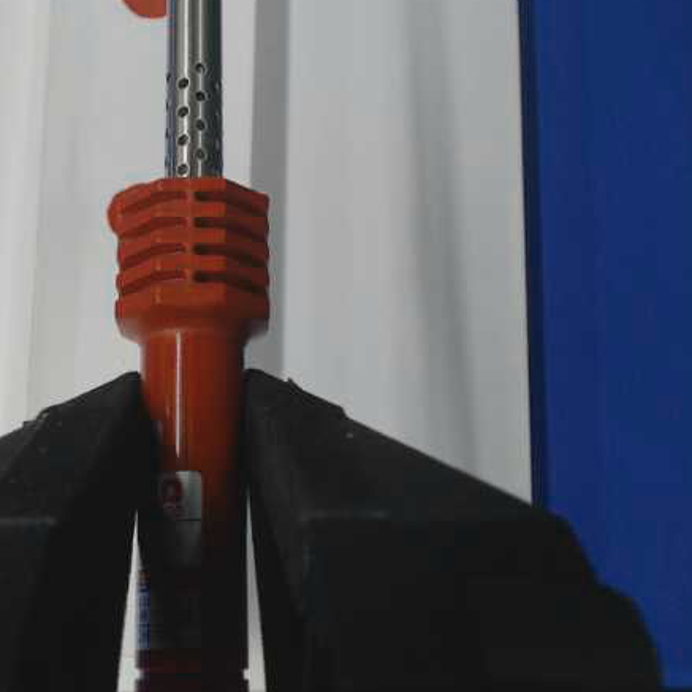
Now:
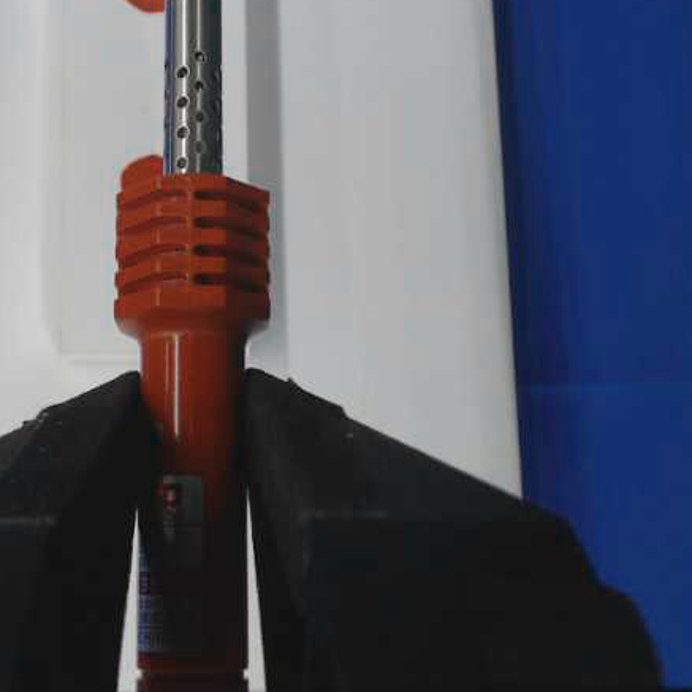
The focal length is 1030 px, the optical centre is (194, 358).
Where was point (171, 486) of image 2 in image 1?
moved
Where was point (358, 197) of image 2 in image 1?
hidden
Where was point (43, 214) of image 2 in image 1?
hidden
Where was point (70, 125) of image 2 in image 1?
[39, 349]
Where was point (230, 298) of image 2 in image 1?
moved
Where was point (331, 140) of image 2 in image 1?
[340, 377]
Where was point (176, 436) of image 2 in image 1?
moved
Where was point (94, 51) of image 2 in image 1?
[71, 261]
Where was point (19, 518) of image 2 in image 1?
on the gripper
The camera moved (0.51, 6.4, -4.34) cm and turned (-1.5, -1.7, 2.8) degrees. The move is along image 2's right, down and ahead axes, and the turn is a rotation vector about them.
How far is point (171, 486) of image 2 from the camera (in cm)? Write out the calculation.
Same point in image 1: it moved, so can't triangulate
Estimated depth ≈ 14.3 cm
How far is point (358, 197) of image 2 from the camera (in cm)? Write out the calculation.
Same point in image 1: hidden, so can't triangulate
Estimated depth ≈ 31.8 cm
